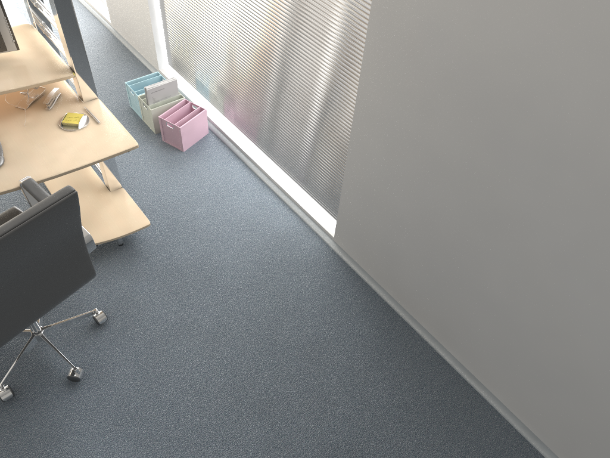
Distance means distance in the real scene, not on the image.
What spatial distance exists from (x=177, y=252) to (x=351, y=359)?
1.10 m

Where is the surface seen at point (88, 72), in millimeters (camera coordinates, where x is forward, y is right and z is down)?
(2418, -991, -716)

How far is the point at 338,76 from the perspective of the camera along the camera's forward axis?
2386 millimetres

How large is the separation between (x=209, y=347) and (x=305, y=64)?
1.43 meters

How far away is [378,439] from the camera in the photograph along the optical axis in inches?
89.3

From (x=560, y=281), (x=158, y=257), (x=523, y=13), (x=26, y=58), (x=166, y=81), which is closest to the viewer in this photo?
(x=523, y=13)

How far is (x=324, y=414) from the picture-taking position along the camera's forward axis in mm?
2327

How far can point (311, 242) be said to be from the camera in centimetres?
297

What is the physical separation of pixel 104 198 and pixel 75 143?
646 millimetres

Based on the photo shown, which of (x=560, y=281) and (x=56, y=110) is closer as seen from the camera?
(x=560, y=281)

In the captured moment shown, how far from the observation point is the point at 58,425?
2.22 meters

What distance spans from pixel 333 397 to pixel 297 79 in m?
1.54

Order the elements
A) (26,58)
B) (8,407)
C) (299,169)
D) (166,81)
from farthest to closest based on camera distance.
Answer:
(166,81) → (299,169) → (26,58) → (8,407)

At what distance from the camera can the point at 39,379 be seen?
2.35 metres

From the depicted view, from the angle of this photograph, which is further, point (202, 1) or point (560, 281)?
point (202, 1)

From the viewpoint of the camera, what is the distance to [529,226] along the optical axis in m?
1.81

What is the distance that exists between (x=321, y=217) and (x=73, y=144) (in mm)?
1358

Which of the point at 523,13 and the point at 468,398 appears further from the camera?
the point at 468,398

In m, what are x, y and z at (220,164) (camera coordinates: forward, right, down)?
(3.35, -0.54, -0.41)

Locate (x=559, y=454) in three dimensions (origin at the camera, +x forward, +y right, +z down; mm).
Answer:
(2226, 1070, 950)

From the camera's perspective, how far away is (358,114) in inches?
90.0

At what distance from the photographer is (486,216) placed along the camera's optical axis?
1.95 metres

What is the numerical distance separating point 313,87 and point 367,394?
1.47m
